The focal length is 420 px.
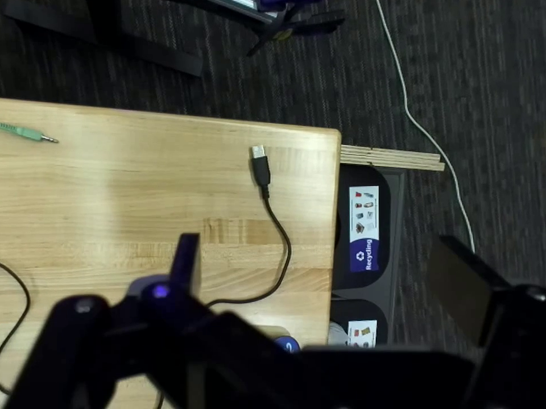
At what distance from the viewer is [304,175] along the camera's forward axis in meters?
0.458

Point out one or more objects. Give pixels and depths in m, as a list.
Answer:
- USB plug (261,168): 0.434 m

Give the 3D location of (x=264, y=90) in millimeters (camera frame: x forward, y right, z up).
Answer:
(1482, -33, 405)

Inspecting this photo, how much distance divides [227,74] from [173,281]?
1408 millimetres

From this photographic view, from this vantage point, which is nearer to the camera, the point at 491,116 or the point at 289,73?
the point at 289,73

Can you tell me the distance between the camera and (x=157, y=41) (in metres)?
1.360

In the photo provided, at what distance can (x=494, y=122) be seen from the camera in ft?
5.806

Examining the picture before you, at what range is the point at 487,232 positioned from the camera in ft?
5.872

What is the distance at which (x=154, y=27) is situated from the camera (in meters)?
1.354

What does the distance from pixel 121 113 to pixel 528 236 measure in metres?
1.912

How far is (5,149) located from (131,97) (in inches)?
41.31

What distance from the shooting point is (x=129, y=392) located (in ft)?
1.357

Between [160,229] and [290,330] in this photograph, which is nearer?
[160,229]

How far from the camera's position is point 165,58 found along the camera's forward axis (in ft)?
4.395

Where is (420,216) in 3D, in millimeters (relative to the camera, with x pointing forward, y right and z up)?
(1675, 570, -48)

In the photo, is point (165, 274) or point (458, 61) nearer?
point (165, 274)

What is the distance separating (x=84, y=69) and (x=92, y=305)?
4.576 feet

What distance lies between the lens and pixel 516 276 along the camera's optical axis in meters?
1.852
